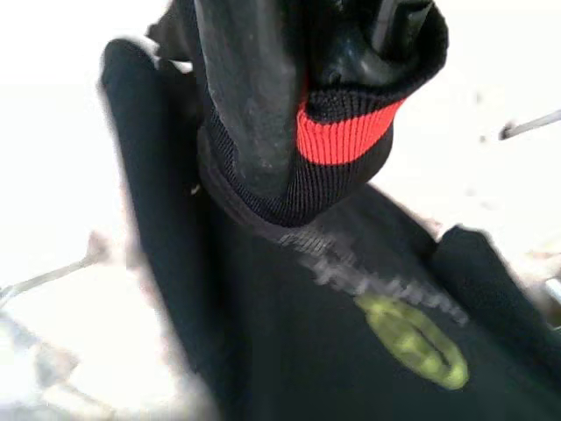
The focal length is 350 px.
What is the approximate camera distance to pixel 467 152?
2.974ft

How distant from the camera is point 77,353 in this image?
3.489ft

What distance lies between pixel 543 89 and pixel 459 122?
0.696 ft

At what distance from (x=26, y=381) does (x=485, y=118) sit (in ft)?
4.960

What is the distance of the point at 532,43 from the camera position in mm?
774

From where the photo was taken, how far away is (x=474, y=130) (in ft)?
2.861

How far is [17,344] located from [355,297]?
3.686ft

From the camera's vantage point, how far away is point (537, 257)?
1.238 m

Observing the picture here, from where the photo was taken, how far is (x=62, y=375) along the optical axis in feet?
3.639

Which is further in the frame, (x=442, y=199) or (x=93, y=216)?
(x=442, y=199)

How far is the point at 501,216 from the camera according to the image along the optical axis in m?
1.078

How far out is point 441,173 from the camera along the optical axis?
36.64 inches

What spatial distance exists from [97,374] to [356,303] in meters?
1.187

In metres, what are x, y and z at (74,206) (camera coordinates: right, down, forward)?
(-0.465, -0.018, 0.784)

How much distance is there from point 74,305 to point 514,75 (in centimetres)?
124.3

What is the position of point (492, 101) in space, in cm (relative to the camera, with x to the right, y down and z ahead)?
(49.9, -27.0, 83.6)

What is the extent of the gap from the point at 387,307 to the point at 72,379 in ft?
4.039

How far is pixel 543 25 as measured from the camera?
2.488 ft

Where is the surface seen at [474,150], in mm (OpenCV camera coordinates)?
(497, -166, 908)
